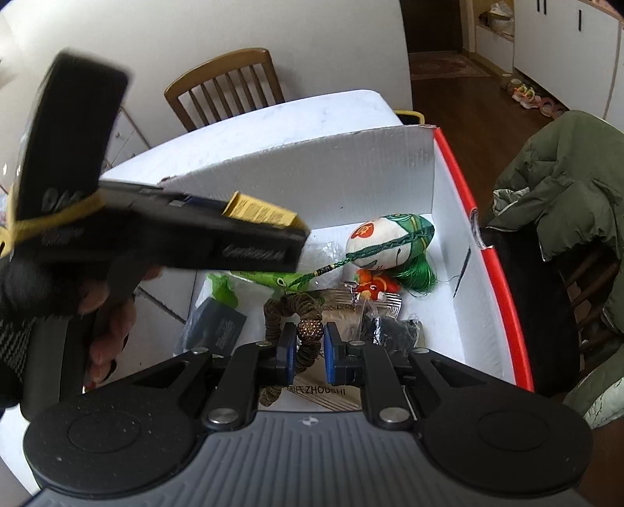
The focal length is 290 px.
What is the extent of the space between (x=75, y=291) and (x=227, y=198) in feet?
0.665

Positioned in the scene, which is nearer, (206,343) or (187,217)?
(187,217)

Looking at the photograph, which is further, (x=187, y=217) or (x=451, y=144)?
(x=451, y=144)

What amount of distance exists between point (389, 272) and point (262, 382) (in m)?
0.170

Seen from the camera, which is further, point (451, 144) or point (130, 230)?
point (451, 144)

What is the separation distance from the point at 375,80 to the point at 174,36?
2.858ft

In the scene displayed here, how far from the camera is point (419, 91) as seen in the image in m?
1.785

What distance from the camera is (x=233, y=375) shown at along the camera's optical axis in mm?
74

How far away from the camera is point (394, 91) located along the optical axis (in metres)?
1.111

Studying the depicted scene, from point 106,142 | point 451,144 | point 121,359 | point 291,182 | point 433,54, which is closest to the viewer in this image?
point 106,142

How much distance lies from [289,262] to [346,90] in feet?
4.029

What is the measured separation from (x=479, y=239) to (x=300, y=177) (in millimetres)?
163

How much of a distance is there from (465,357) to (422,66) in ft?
8.737

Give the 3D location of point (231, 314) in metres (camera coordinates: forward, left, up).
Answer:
(0.230, 0.064, -0.044)

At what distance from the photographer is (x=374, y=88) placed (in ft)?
3.613

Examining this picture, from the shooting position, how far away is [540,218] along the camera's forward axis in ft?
1.525

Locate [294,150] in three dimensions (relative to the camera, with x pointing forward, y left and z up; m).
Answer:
(0.234, 0.013, 0.092)

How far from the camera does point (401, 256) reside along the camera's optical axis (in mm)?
212

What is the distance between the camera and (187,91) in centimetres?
93.5

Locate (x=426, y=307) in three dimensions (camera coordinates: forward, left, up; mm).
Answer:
(236, -100, -41)

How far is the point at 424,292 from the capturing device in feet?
0.795

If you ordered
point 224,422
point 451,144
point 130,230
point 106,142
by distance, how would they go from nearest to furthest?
point 224,422
point 106,142
point 130,230
point 451,144

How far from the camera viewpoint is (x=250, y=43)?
0.898m
